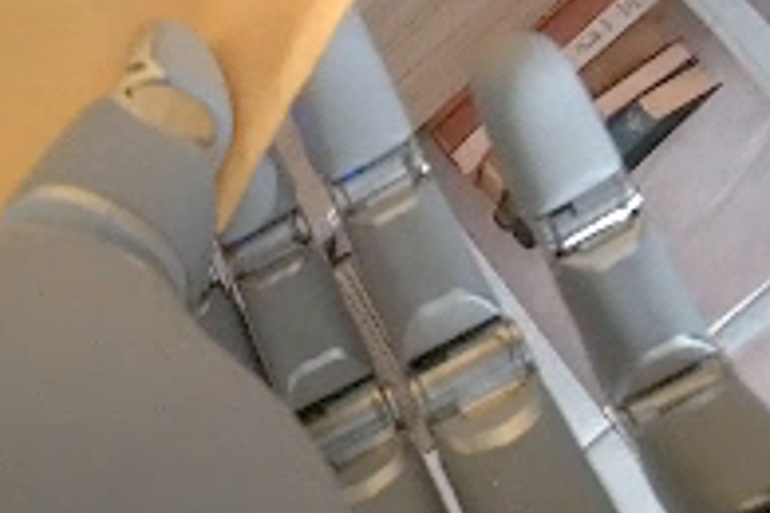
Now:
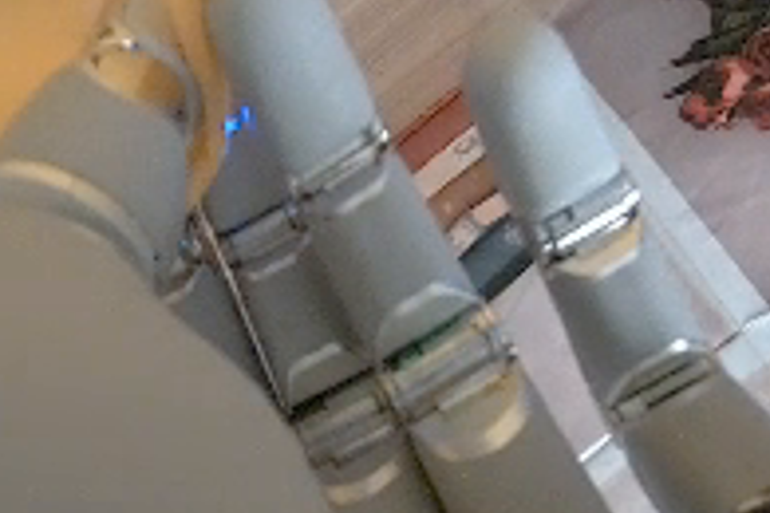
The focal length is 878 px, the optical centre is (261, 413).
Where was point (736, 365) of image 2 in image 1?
out of view
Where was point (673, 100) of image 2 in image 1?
out of view
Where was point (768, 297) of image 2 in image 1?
out of view
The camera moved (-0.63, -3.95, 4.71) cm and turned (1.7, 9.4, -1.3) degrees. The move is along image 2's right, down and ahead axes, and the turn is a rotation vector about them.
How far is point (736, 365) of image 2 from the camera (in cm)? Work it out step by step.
In image 1: out of view, so can't triangulate
Depth by eye ~ 41.4 cm
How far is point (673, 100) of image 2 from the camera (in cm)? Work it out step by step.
In image 1: out of view, so can't triangulate
Depth by eye ~ 42.7 cm
